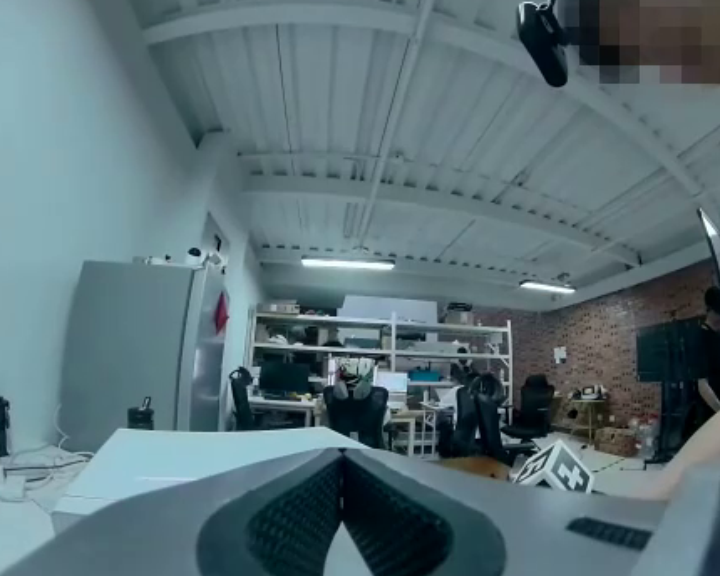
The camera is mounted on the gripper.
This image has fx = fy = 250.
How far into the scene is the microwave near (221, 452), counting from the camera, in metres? 0.311 m.
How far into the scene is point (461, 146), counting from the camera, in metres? 1.943 m.
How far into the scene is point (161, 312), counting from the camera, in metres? 0.737 m.
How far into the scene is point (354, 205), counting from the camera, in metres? 2.786 m.
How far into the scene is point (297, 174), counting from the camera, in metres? 2.334 m.
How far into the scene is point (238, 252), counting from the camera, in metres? 2.202 m.
